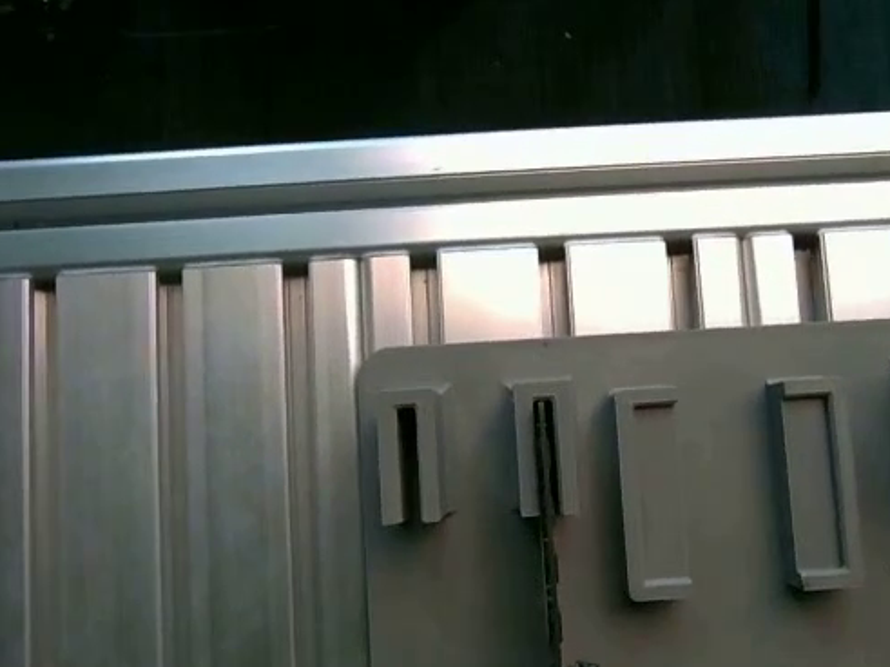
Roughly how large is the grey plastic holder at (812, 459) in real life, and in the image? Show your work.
True size ≈ 5.8 cm
Opposite edges: (806, 378), (826, 589)
Size in pixels = √((826 − 806)² + (589 − 378)²) = 212 px
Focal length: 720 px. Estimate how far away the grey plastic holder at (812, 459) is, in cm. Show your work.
Distance from the camera = focal length × true size ÷ size in pixels = 720 × 5.8 ÷ 212 = 19.7 cm
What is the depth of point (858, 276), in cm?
21.9
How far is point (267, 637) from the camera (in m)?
0.209
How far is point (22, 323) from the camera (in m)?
0.215
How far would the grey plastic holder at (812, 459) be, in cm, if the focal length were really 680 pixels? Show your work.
Distance from the camera = focal length × true size ÷ size in pixels = 680 × 5.8 ÷ 212 = 18.6 cm
